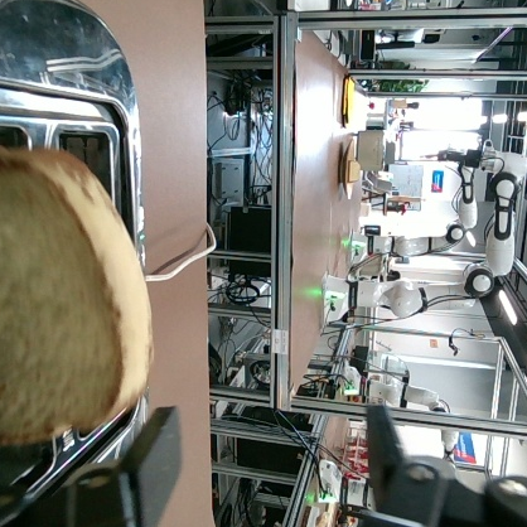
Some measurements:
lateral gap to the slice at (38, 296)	left by 74 mm
